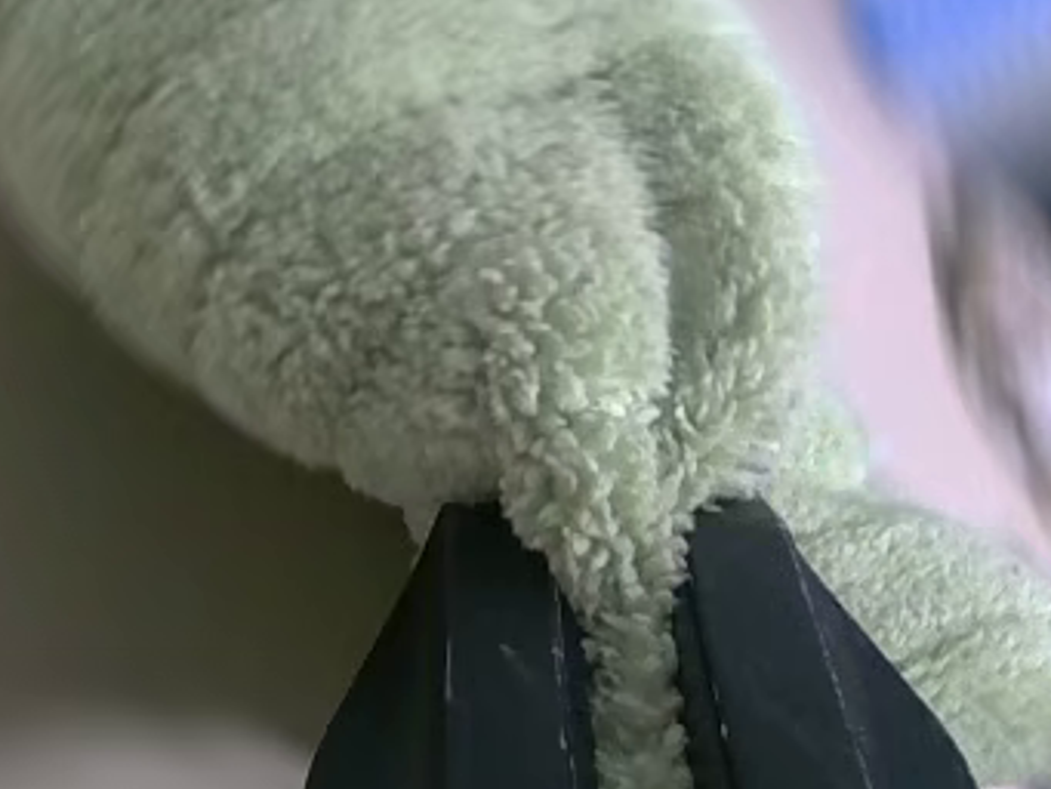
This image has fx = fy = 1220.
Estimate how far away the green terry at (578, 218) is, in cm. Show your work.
True size ≈ 4.8 cm
Endpoints: (253, 436), (776, 87)
Size in the image = √((776 - 253)² + (436 - 87)²) = 629 px
Distance = focal length × true size / size in the image = 1220 × 4.8 / 629 = 9.3 cm
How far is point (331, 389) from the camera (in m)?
0.079
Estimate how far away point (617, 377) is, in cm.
7.4
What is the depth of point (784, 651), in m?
0.067
